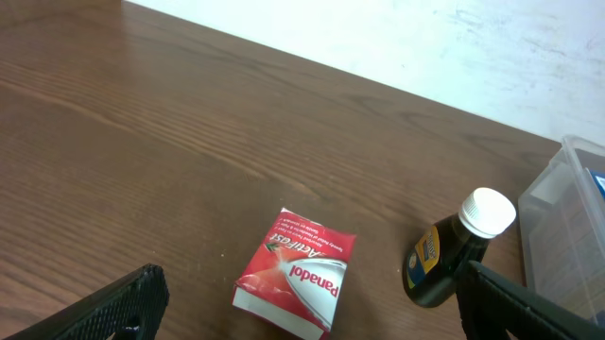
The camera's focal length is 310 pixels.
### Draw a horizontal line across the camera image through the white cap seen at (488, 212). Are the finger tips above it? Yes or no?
no

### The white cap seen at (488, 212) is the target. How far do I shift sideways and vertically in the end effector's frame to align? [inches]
right 4.8 in, then down 1.7 in

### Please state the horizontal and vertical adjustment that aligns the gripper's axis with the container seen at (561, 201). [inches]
right 10.2 in, then down 3.5 in

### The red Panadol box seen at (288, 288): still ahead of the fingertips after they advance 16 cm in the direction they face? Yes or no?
no

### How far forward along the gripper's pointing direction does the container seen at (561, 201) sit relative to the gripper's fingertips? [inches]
7.5 in

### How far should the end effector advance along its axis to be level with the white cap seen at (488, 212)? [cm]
9.9 cm

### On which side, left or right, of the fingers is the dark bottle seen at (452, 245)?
right

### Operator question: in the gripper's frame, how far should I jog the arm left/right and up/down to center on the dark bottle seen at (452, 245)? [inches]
right 4.3 in, then down 3.0 in

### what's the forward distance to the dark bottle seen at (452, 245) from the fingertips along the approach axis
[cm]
10.6 cm

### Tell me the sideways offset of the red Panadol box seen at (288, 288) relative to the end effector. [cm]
left 1.1 cm

